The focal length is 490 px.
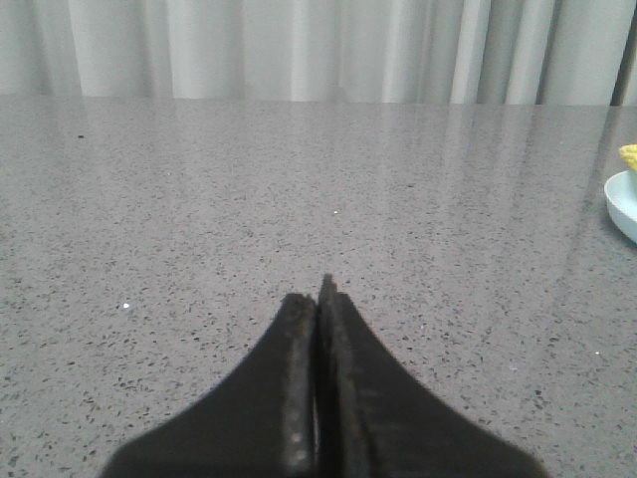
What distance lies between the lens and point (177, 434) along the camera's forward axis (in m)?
0.061

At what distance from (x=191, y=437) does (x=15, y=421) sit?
0.554 feet

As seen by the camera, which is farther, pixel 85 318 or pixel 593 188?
pixel 593 188

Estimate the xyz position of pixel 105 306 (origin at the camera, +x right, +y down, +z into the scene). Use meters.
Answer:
(-0.111, 0.046, 0.255)

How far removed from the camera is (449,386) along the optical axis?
0.208 meters

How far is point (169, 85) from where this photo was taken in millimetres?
723

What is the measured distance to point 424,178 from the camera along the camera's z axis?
0.435 m

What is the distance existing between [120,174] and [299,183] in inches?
6.21

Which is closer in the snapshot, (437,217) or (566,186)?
(437,217)

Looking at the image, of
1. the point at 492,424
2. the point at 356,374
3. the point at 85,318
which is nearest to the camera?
the point at 356,374

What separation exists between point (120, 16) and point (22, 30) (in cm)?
14.7

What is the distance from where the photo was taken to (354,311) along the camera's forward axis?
10.9 cm

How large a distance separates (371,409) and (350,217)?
0.290 meters

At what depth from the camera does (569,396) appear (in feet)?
0.671

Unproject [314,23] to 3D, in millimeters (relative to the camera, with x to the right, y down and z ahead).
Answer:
(-7, -271, 686)

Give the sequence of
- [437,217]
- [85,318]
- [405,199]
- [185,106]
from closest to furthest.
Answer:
[85,318] < [437,217] < [405,199] < [185,106]

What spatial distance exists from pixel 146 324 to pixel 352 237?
144mm

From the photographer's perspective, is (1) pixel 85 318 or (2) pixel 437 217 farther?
(2) pixel 437 217

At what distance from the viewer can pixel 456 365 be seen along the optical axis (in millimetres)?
219

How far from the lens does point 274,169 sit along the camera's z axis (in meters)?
0.450

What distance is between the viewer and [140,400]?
19.8cm

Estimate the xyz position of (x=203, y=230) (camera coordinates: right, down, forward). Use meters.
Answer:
(-0.079, 0.009, 0.334)

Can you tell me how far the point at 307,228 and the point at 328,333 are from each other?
0.784 feet
